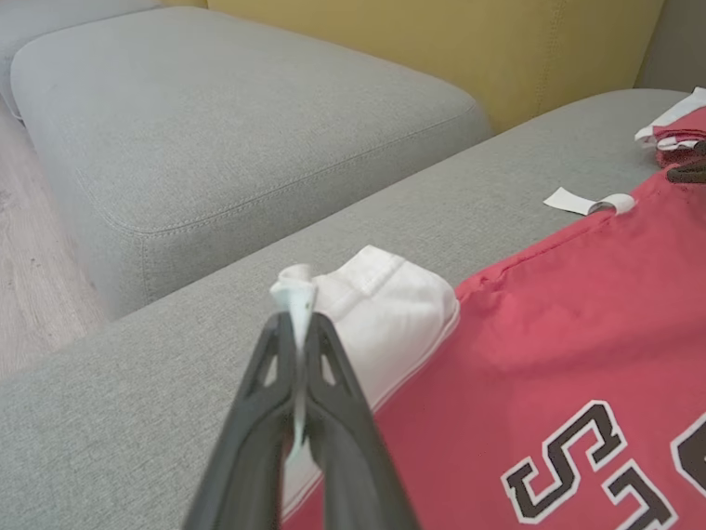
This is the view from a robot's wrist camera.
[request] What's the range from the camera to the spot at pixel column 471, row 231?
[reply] 34.9cm
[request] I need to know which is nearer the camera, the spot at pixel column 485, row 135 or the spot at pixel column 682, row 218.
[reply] The spot at pixel column 682, row 218
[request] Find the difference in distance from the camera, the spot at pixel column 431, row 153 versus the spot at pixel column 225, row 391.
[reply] 37.8cm
